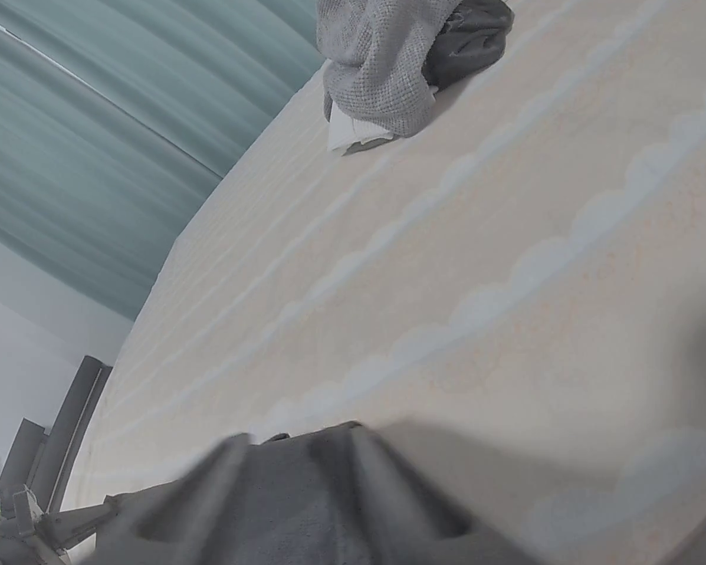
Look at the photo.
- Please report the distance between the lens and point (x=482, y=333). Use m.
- 0.111 m
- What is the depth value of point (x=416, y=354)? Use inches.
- 5.0 in
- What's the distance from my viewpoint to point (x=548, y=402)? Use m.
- 0.084 m
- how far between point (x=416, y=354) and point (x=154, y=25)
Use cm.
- 158.9 cm
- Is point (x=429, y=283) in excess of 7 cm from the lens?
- yes
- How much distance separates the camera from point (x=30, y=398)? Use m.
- 1.314 m
